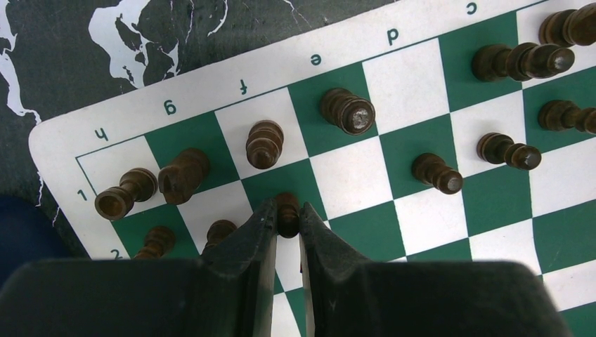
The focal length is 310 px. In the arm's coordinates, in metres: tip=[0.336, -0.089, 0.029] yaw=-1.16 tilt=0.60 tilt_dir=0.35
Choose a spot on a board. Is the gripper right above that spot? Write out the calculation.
Board: pixel (393, 54)
Going straight down, the gripper lands at: (287, 207)
Offset right in the image ≈ 0.050 m
Offset up in the image ≈ 0.072 m
Image right, in the arm's axes = (cos(yaw), sin(yaw)) = (cos(-1.16), sin(-1.16)) = (0.399, -0.917)
Image up, in the arm's axes = (-sin(yaw), cos(yaw)) = (0.917, 0.399)
Move = offset right · image right + offset up · image up = 0.050 · (0.399, -0.917) + 0.072 · (0.917, 0.399) = (0.086, -0.017) m
New position = tip + move = (0.336, -0.089) + (0.086, -0.017) = (0.422, -0.106) m
Distance to move = √(0.086² + (-0.017)²) = 0.088 m
Lined up (within 0.02 m)? 0.088 ≥ 0.02, so no
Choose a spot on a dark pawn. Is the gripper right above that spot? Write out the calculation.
Dark pawn: pixel (497, 150)
Going straight down, the gripper lands at: (287, 207)
Offset right in the image ≈ 0.102 m
Offset up in the image ≈ 0.028 m
Image right, in the arm's axes = (cos(yaw), sin(yaw)) = (cos(-1.16), sin(-1.16)) = (0.399, -0.917)
Image up, in the arm's axes = (-sin(yaw), cos(yaw)) = (0.917, 0.399)
Move = offset right · image right + offset up · image up = 0.102 · (0.399, -0.917) + 0.028 · (0.917, 0.399) = (0.066, -0.082) m
New position = tip + move = (0.336, -0.089) + (0.066, -0.082) = (0.402, -0.171) m
Distance to move = √(0.066² + (-0.082)²) = 0.105 m
Lined up (within 0.02 m)? 0.105 ≥ 0.02, so no
